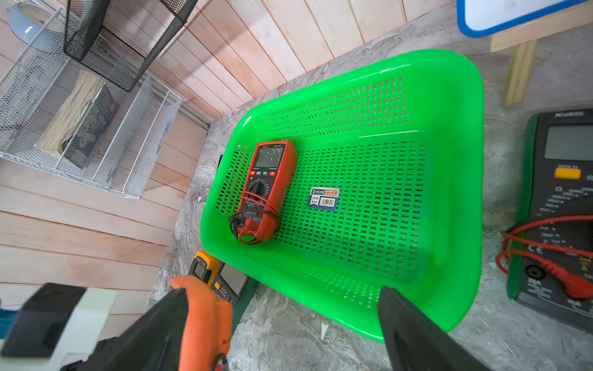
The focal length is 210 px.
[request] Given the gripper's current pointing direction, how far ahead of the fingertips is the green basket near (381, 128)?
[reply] around 25.1 cm
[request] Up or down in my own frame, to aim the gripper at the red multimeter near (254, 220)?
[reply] down
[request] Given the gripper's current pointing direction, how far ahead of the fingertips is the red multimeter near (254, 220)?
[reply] around 22.0 cm
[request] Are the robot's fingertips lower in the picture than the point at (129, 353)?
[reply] no
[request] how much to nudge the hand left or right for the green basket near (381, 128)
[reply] right: 14.4 cm
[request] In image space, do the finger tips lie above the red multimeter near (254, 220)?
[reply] no
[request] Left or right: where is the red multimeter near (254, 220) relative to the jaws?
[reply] left
